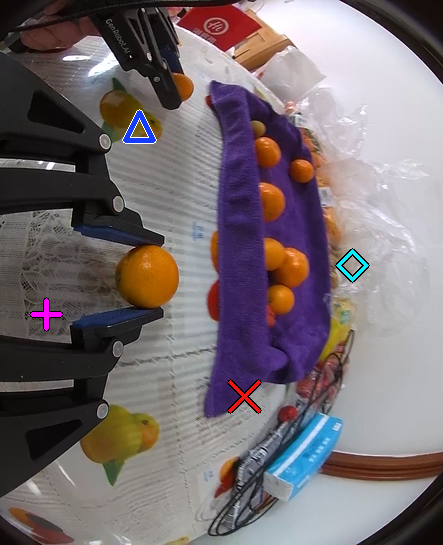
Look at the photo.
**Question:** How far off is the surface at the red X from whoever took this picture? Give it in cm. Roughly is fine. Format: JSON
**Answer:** {"estimate_cm": 16}

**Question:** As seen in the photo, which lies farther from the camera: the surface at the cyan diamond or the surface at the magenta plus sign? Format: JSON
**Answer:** {"estimate": "surface at the cyan diamond"}

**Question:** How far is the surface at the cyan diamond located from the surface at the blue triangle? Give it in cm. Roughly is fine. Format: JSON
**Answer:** {"estimate_cm": 39}

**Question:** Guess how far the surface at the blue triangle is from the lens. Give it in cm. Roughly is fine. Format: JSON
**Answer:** {"estimate_cm": 13}

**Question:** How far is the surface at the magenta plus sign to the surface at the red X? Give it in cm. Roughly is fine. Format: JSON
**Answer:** {"estimate_cm": 16}

